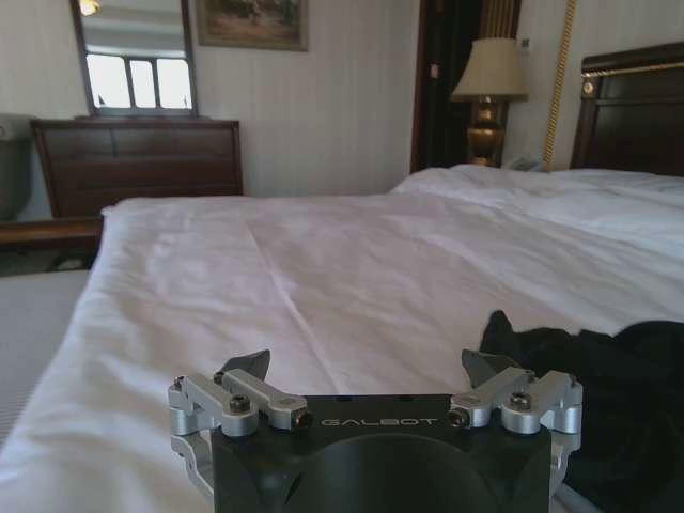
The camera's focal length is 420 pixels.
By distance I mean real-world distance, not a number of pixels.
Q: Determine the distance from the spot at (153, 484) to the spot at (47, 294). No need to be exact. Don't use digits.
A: ninety-eight centimetres
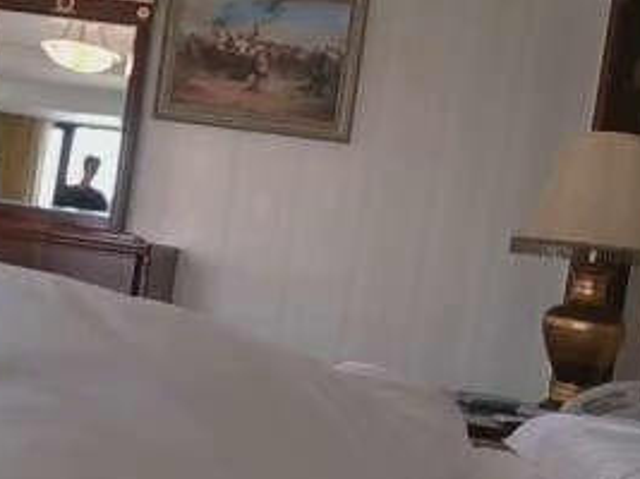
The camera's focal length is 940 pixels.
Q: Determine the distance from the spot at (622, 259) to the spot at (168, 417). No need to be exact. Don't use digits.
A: one hundred eighty-seven centimetres
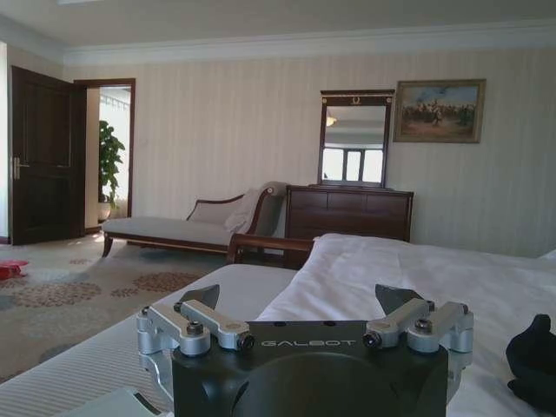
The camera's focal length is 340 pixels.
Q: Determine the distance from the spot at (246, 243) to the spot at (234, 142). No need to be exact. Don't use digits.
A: two hundred twenty-nine centimetres
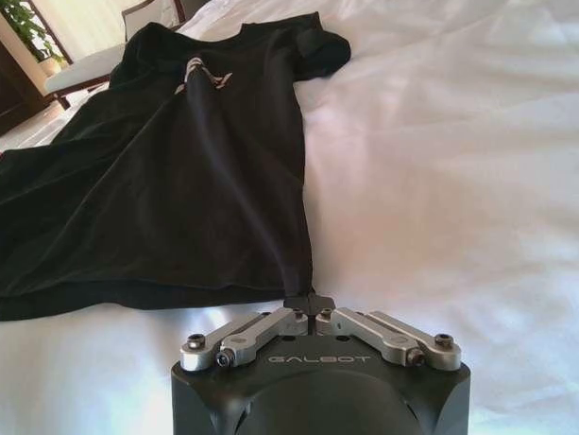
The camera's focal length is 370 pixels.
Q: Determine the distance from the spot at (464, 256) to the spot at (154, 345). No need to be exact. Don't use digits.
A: twenty-one centimetres
